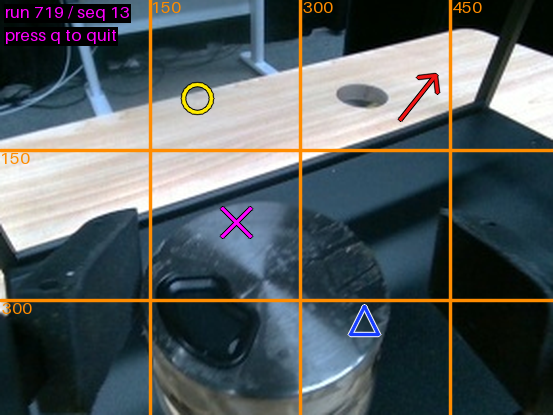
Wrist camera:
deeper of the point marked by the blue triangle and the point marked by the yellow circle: point marked by the yellow circle
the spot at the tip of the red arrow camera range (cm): 45
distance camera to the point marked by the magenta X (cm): 9
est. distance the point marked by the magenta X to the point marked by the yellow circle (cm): 34
